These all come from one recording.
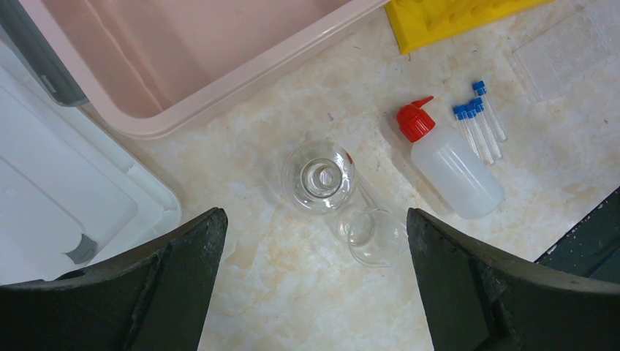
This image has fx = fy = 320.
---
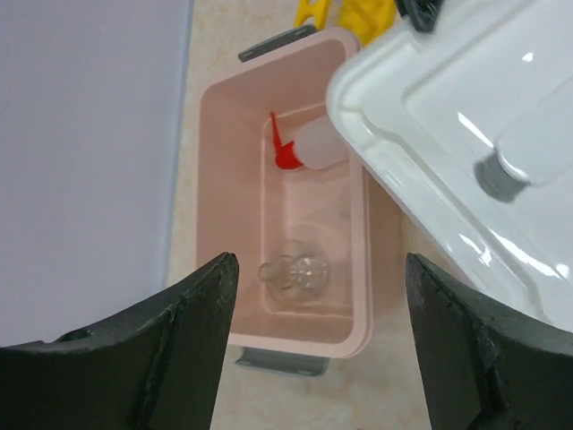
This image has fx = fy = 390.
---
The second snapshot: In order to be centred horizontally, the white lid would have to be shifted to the left.
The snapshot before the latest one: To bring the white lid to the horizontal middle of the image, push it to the right.
